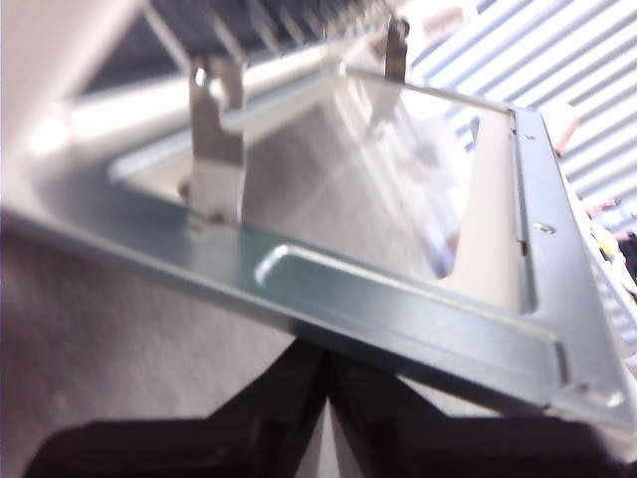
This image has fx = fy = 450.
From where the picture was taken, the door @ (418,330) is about 9.8 cm away.
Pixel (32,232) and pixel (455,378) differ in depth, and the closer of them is pixel (455,378).
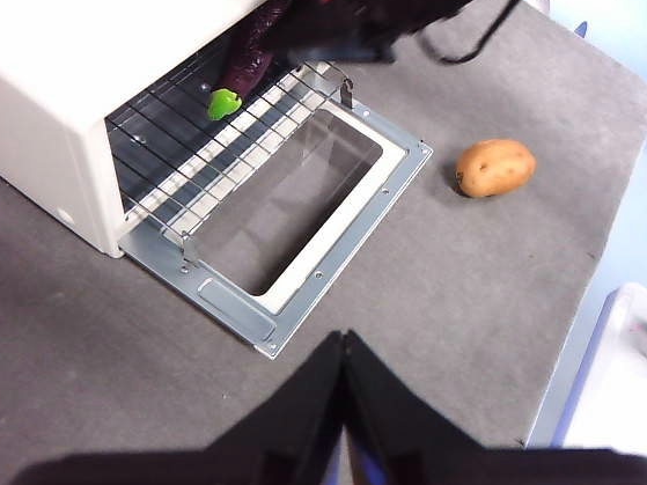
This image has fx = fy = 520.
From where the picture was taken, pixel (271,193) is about 55.0 cm away.
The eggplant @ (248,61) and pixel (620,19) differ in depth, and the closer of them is the eggplant @ (248,61).
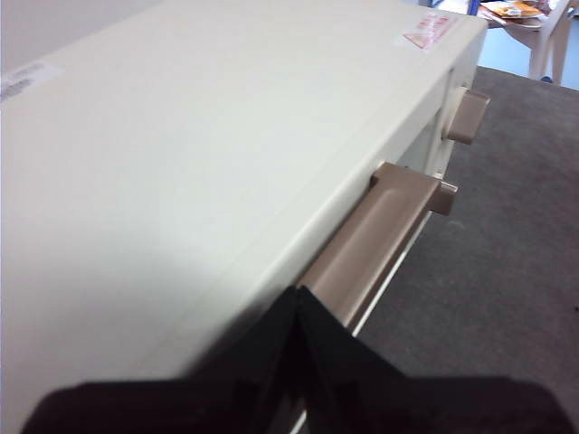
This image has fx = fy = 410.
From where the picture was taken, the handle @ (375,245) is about 15.5 cm away.
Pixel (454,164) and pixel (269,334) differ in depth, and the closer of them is pixel (269,334).
